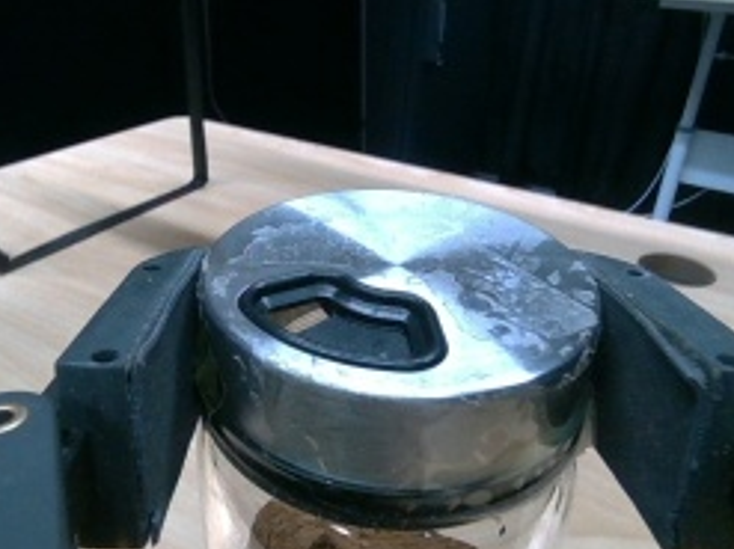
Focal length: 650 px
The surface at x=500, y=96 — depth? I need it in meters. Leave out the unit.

2.172

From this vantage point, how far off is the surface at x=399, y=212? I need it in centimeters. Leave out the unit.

11.1

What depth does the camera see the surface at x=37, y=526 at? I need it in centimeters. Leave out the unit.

5.0

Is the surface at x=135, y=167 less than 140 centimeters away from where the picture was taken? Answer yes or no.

yes

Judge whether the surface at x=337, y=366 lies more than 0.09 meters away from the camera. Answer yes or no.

no

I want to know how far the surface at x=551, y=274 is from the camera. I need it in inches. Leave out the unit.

3.6

